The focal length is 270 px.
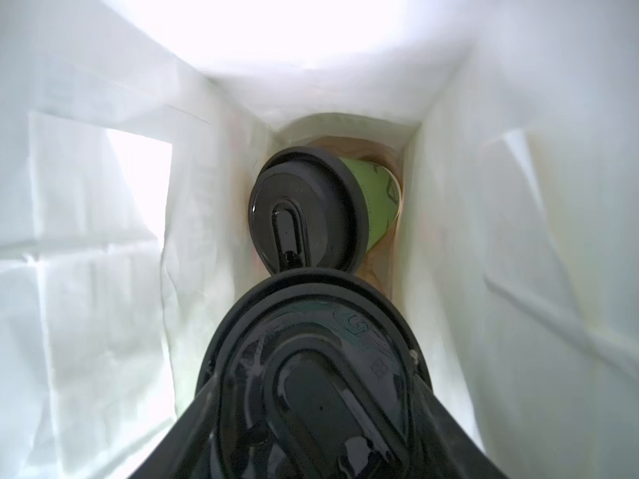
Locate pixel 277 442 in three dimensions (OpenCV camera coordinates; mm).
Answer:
(-12, 55, 78)

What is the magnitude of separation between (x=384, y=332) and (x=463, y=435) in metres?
0.03

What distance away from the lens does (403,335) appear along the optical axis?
0.306 ft

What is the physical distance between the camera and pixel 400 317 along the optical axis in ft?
0.31

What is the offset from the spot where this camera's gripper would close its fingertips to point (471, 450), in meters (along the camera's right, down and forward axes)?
(0.035, -0.007, -0.036)

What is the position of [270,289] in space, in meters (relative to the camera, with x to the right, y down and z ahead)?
(-0.018, 0.018, 0.100)

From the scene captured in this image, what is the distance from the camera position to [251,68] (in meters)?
0.09

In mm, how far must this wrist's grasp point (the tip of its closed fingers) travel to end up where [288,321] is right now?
24

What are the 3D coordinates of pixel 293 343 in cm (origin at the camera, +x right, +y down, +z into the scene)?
(-0.8, 3.2, 8.8)

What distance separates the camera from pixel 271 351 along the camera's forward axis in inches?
3.50

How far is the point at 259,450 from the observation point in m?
0.08

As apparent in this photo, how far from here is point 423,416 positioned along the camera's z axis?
72 mm

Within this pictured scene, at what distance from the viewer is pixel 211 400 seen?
0.08 m

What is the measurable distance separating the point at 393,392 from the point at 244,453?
0.05 meters

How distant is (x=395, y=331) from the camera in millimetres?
90

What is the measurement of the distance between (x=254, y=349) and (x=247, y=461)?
0.091ft

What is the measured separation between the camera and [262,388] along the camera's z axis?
84 millimetres

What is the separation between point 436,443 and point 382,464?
0.058 feet

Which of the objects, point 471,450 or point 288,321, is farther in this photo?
point 288,321
